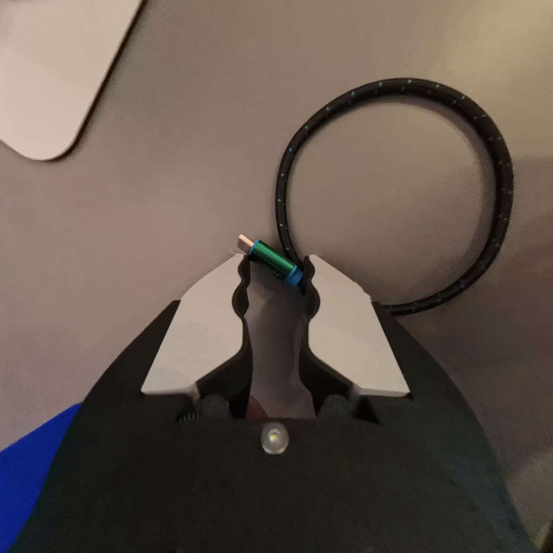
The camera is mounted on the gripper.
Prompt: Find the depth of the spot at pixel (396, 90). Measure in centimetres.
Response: Roughly 12.5 centimeters.

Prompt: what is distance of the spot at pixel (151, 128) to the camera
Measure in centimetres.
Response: Roughly 14.3 centimeters.

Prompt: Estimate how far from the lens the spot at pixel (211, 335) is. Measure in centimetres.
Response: Roughly 7.8 centimeters.

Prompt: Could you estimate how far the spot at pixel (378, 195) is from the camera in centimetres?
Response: Roughly 13.7 centimeters.

